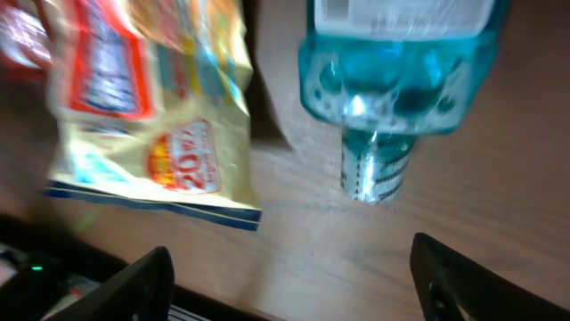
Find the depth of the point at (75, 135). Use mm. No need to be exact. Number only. 135
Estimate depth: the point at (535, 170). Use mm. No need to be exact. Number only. 147
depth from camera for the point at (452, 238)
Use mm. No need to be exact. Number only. 185
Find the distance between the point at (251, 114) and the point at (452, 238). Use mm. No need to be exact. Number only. 152
